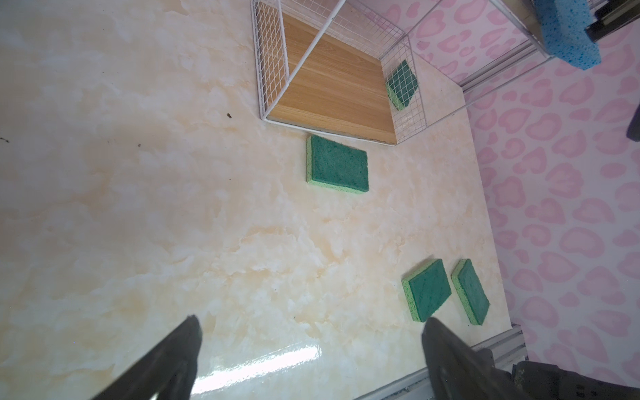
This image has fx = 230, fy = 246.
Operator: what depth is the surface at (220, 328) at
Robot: Its depth is about 244mm.
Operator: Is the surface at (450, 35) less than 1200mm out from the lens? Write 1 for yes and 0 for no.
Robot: 1
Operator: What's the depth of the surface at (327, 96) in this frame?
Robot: Somewhere near 392mm.
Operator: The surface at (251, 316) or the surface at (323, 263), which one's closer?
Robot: It's the surface at (251, 316).
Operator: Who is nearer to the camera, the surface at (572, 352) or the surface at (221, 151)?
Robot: The surface at (221, 151) is closer to the camera.
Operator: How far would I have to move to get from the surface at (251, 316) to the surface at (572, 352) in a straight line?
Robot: Around 802mm.
